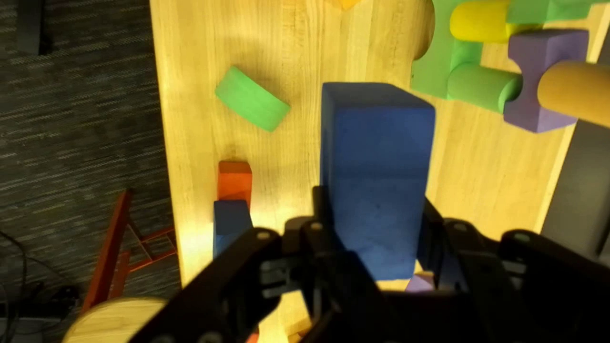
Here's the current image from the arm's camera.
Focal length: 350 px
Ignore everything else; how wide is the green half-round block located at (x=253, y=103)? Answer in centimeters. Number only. 3.7
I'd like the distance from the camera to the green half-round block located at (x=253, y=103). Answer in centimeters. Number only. 36.1
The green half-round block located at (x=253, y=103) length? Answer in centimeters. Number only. 7.5
